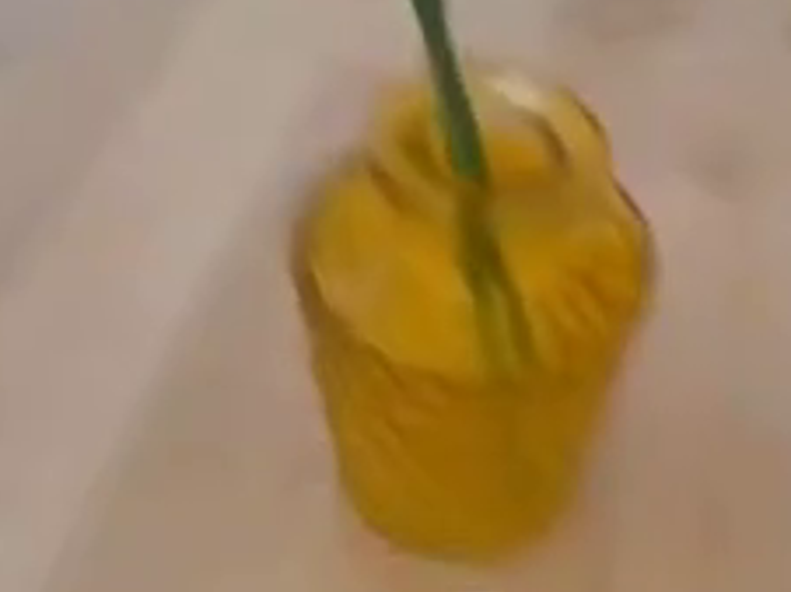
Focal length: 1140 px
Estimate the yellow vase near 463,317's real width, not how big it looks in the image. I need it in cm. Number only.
6.7
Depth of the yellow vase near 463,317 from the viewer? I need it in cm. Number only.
20.4
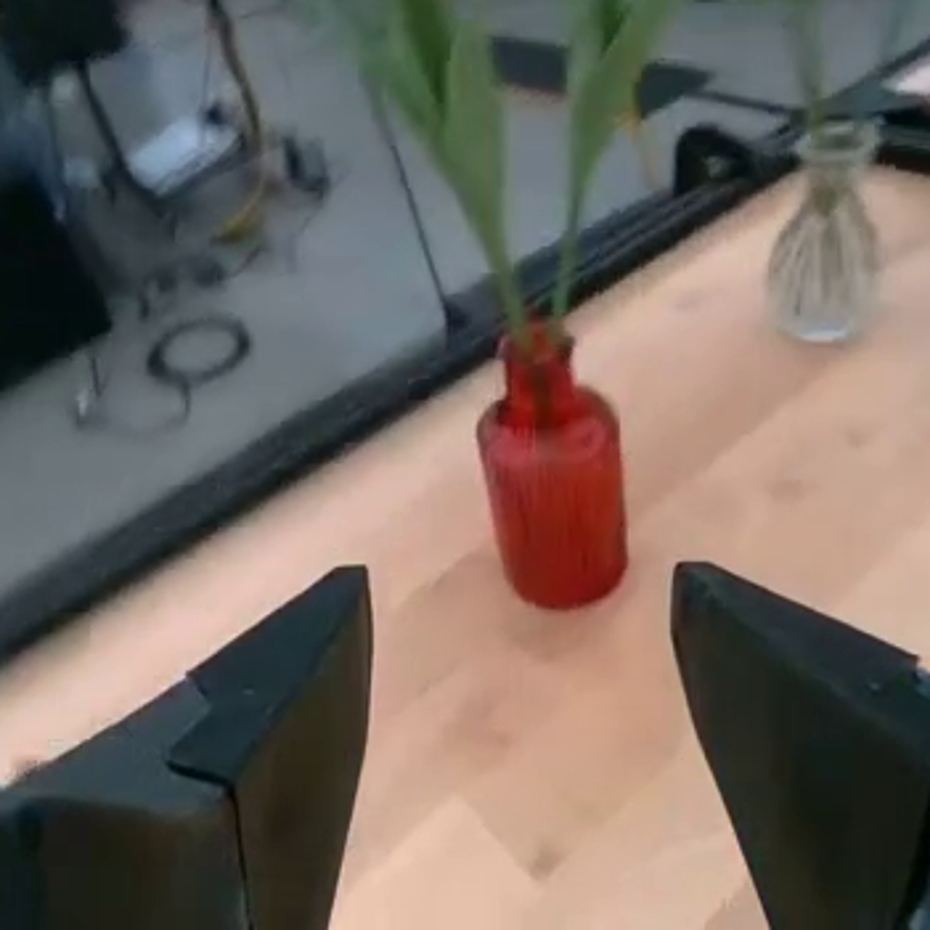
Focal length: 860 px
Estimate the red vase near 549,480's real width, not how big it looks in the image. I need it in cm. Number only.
5.7
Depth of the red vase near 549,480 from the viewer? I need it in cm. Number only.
33.9
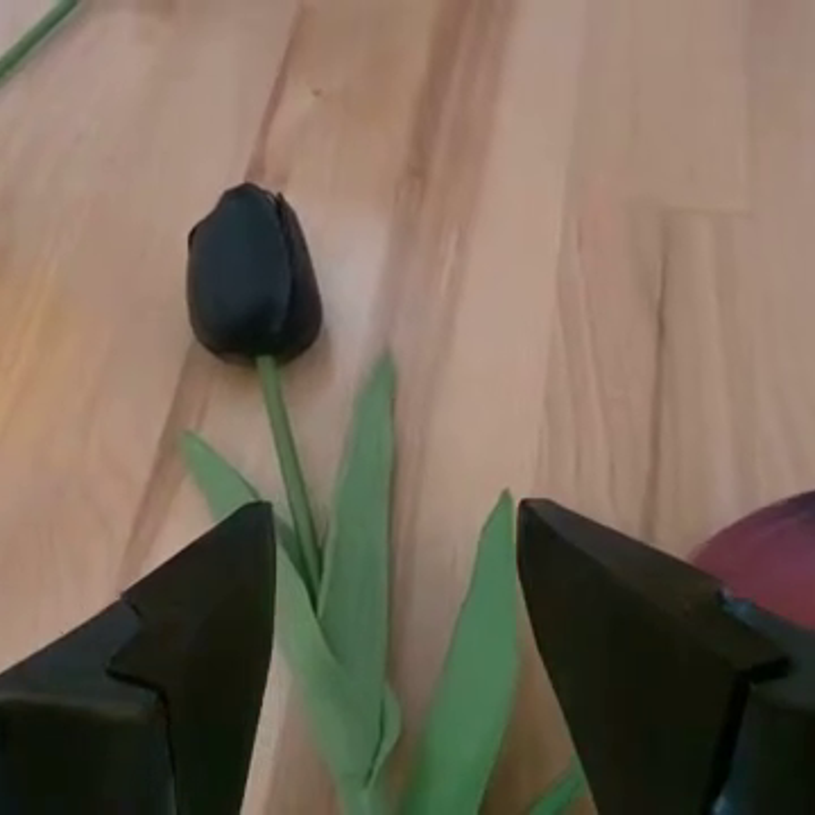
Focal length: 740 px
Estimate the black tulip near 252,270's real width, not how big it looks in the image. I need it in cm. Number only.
3.1
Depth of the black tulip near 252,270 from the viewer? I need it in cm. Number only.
17.5
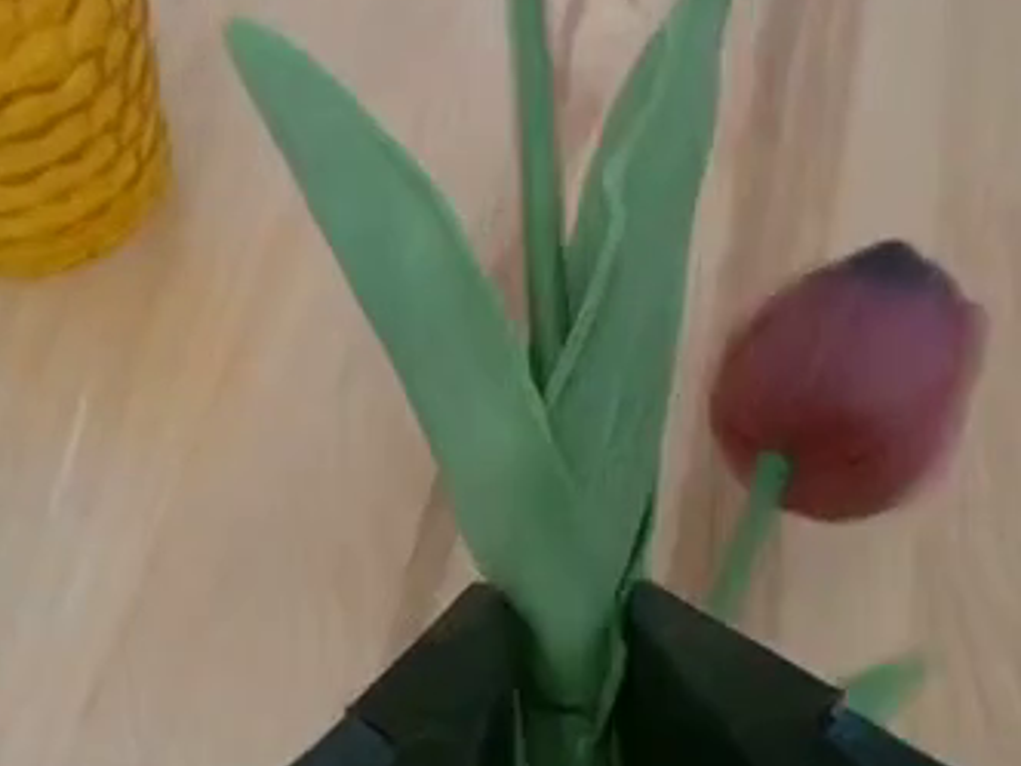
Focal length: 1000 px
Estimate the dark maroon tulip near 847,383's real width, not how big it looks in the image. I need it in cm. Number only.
3.4
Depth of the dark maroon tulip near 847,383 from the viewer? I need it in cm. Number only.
13.9
